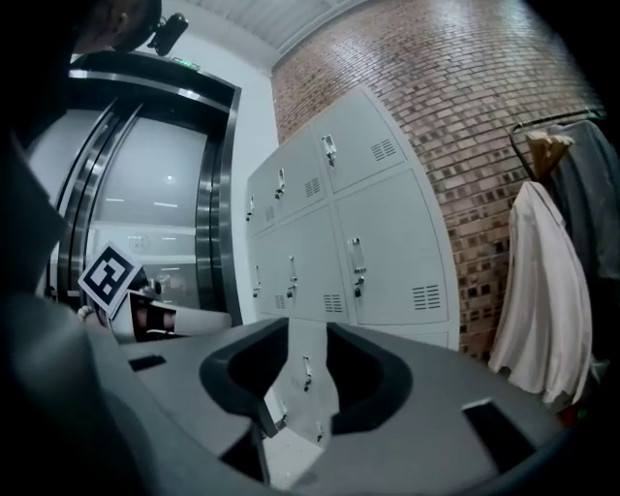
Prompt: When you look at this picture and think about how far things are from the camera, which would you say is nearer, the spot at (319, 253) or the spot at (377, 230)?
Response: the spot at (377, 230)

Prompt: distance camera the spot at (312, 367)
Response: 52.6cm

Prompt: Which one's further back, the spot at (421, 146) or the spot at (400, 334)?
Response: the spot at (421, 146)

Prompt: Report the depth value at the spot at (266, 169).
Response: 78.3cm

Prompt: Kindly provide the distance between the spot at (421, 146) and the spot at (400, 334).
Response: 93.2cm

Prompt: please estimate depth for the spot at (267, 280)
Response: 72.6cm

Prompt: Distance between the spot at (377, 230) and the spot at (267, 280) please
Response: 57.0cm

